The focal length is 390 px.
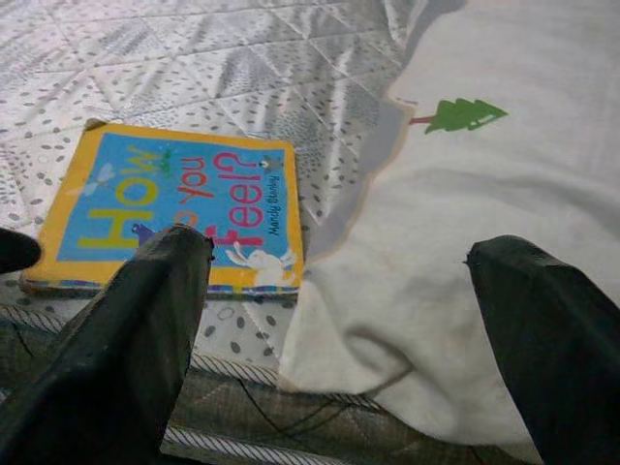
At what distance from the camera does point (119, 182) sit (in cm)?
31.8

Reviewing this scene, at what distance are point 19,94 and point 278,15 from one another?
36.6 centimetres

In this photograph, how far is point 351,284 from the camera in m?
0.240

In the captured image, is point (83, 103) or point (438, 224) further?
point (83, 103)

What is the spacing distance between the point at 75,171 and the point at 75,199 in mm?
30

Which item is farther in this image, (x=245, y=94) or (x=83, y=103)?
(x=245, y=94)

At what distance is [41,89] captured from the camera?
0.387 m

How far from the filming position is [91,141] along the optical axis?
339mm

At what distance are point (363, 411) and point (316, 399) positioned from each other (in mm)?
31

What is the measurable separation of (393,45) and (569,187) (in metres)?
0.474

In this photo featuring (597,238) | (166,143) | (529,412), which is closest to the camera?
(529,412)

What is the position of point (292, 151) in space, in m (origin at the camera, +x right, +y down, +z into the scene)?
(-0.018, -0.077, 0.384)

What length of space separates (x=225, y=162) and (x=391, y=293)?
8.20 inches

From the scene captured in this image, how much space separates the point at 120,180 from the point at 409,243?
0.237 metres

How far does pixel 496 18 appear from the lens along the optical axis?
12.50 inches

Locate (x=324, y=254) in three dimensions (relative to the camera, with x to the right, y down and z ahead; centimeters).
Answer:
(0.9, 1.6, 26.7)

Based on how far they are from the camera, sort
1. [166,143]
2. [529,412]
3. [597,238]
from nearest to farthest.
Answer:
[529,412]
[597,238]
[166,143]

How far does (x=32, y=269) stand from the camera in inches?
10.31

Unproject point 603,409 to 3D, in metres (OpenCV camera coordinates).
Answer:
(0.045, 0.027, 0.061)

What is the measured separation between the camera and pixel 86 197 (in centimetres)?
30.4

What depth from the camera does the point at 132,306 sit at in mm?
62

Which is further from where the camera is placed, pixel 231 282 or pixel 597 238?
pixel 231 282

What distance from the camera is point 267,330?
0.889ft
